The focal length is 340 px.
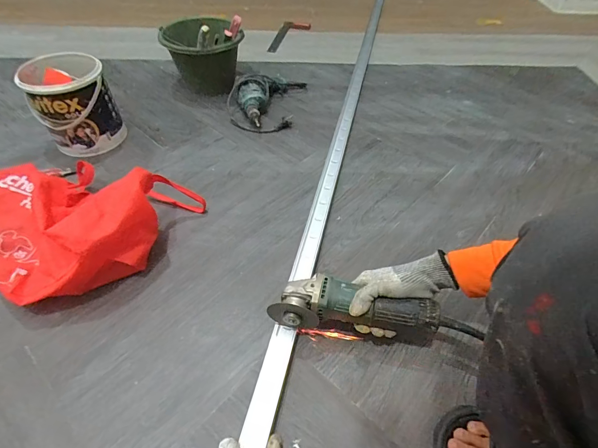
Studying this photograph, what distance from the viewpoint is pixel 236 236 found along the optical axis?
732 millimetres

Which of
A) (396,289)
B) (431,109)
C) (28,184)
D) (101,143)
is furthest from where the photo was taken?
(431,109)

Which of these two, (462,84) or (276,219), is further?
(462,84)

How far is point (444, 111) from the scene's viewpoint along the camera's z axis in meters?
1.096

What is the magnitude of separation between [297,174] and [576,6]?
76.23 inches

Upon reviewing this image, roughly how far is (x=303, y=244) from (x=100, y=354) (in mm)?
402

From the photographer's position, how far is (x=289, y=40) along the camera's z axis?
4.601 feet

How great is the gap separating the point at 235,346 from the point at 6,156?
81.9cm

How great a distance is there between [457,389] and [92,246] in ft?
2.053

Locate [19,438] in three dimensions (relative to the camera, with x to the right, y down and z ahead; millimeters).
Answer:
(-391, 301, 474)

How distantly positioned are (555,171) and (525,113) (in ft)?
0.848

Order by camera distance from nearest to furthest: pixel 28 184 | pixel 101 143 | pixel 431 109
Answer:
pixel 28 184 < pixel 101 143 < pixel 431 109

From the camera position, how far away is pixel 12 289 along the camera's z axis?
0.558 meters

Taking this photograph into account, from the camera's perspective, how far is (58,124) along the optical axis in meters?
0.815

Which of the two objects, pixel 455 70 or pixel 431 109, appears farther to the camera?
pixel 455 70

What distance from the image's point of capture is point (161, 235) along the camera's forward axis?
0.732 metres

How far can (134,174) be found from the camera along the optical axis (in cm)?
62.0

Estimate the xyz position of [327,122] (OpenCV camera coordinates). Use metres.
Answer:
(0.089, -0.320, 1.062)

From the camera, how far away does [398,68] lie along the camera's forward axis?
1.281 m

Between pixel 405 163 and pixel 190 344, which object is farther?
pixel 405 163

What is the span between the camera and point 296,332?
574 millimetres

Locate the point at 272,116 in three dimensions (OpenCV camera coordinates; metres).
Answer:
(-0.081, -0.329, 1.039)

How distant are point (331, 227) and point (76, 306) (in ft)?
1.694
